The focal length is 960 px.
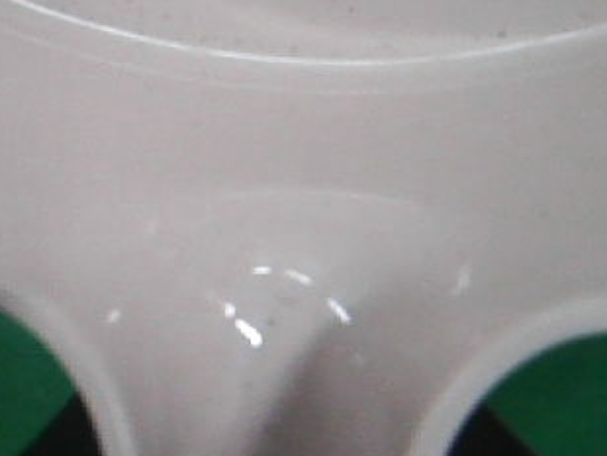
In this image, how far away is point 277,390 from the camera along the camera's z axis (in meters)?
0.098

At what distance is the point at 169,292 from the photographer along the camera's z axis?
4.28 inches

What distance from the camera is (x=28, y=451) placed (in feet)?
0.307

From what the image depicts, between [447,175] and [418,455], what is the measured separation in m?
0.040

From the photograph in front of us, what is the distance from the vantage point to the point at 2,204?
4.44 inches

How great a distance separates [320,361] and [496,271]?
0.076 feet

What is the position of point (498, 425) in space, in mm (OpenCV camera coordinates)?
(19, 19, 96)

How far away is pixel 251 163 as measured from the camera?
0.122 m

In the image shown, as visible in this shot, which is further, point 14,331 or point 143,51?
point 14,331

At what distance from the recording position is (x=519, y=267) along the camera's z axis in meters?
0.108

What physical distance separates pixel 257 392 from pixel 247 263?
0.058ft

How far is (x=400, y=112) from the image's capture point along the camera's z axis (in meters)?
0.127

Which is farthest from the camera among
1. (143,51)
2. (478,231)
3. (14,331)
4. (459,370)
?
(14,331)

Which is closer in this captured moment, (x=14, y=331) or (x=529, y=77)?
(x=529, y=77)

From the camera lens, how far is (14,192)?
11.4 cm

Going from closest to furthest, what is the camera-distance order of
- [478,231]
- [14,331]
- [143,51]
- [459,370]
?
[459,370], [478,231], [143,51], [14,331]

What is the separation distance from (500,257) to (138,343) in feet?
0.134

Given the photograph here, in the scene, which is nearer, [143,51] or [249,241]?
[249,241]

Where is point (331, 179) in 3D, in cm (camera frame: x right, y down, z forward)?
(0.3, -0.6, 11.9)

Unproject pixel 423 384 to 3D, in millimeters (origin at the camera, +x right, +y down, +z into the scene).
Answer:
(11, 15, 94)

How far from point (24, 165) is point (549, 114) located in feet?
0.213

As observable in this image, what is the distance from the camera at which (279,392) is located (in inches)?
3.83
